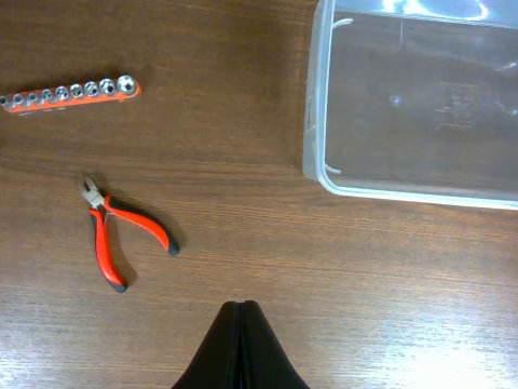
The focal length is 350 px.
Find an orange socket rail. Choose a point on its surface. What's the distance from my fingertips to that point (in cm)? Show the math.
Where the fingertips would meet: pixel (240, 319), depth ~ 9.5 cm
Orange socket rail: pixel (119, 90), depth ~ 31.1 cm
Forward = object depth - fingertip depth = 31.1 - 9.5 = 21.6 cm
Right of the fingertips ~ -11.0 cm
Down from the fingertips ~ -12.7 cm
Distance = sqrt(forward**2 + right**2 + down**2) = sqrt(21.6**2 + (-11.0)**2 + (-12.7)**2) = 27.4 cm
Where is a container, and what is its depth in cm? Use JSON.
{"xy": [448, 112], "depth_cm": 34.0}
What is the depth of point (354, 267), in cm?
34.0
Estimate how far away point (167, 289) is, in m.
0.33
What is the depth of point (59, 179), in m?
0.32
